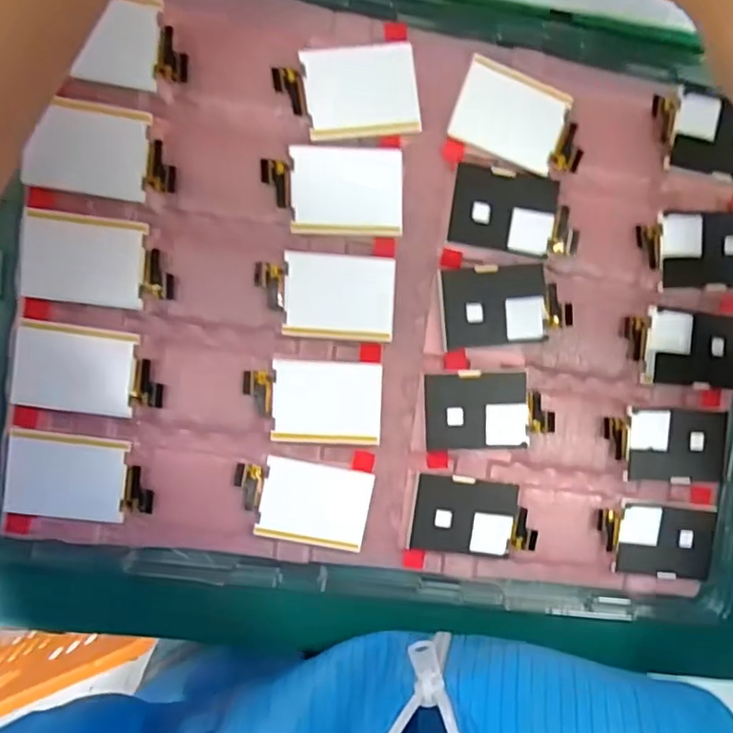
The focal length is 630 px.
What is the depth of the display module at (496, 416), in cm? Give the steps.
Edge pixels: (424, 419), (554, 415)
True size ≈ 5.8 cm
Apparent size = √((554 - 424)² + (419 - 415)²) = 130 px
Distance = focal length × true size / apparent size = 630 × 5.8 / 130 = 28.1 cm
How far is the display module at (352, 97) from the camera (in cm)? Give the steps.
Edge pixels: (302, 97), (417, 87)
True size ≈ 4.7 cm
Apparent size = √((417 - 302)² + (97 - 87)²) = 115 px
Distance = focal length × true size / apparent size = 630 × 4.7 / 115 = 25.7 cm
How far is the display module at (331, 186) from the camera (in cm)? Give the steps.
Edge pixels: (261, 181), (402, 185)
True size ≈ 5.9 cm
Apparent size = √((402 - 261)² + (185 - 181)²) = 141 px
Distance = focal length × true size / apparent size = 630 × 5.9 / 141 = 26.4 cm
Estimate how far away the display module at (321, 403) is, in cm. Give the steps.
Edge pixels: (243, 392), (381, 398)
True size ≈ 6.0 cm
Apparent size = √((381 - 243)² + (398 - 392)²) = 138 px
Distance = focal length × true size / apparent size = 630 × 6.0 / 138 = 27.4 cm
